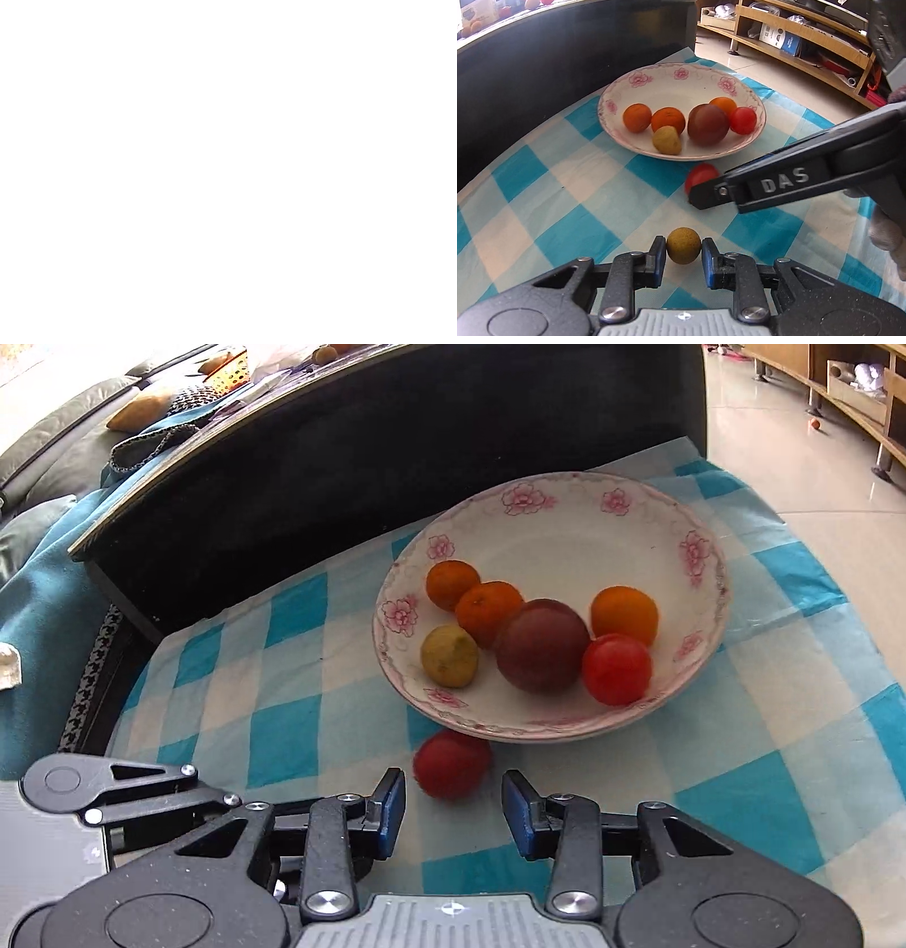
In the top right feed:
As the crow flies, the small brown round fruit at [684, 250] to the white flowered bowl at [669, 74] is 0.242 metres.
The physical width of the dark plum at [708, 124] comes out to 0.041 metres.
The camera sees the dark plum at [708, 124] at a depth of 0.213 metres.
